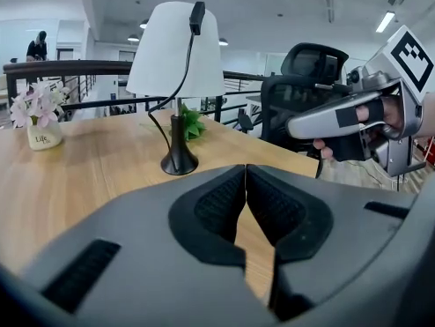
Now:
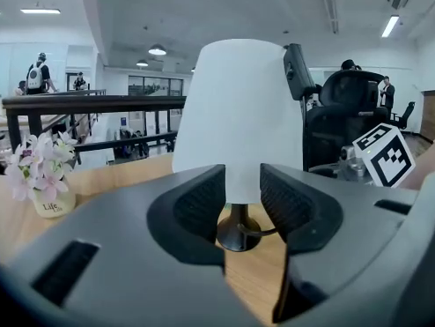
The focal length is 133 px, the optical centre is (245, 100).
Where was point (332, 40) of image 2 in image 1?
[326, 29]
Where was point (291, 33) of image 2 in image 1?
[285, 17]
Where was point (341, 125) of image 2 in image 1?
[299, 99]
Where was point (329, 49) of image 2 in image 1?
[322, 37]
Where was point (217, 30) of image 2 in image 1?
[211, 8]
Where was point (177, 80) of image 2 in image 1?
hidden
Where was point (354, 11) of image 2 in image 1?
[351, 1]
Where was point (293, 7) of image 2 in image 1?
out of view
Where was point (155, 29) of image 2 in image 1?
[147, 4]
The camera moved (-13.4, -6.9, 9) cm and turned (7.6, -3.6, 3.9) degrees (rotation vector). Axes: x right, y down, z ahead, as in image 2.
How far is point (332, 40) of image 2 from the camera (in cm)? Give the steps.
Same point in image 1: (326, 29)
Lens distortion: too large to triangulate
Estimated depth ≈ 430.8 cm
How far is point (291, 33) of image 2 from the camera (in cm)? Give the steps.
Same point in image 1: (285, 17)
Lens distortion: too large to triangulate
Estimated depth ≈ 508.3 cm
